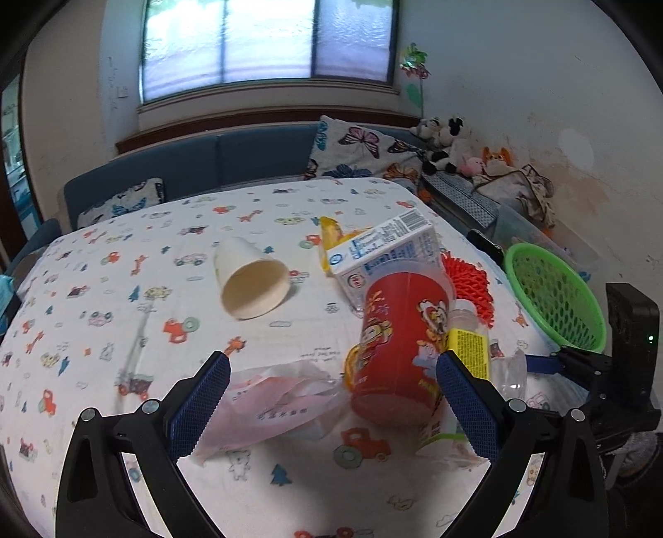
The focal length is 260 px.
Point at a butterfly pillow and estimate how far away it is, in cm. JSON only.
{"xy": [346, 150], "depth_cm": 109.5}
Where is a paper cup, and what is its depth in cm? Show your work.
Location: (254, 282)
Edge pixels: (217, 282), (287, 268)
Span in the image = sqrt((287 - 217)^2 + (282 - 268)^2) = 71 px
Physical span ≈ 7.1 cm
Depth = focal length * physical span / span in the image = 260 * 7.1 / 71 = 26.0 cm
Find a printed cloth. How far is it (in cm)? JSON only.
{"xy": [120, 314], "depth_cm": 24.9}
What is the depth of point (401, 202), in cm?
51.0
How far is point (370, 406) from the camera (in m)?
0.15
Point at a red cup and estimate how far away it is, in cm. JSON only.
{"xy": [390, 371], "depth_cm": 14.5}
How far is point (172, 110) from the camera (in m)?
1.28
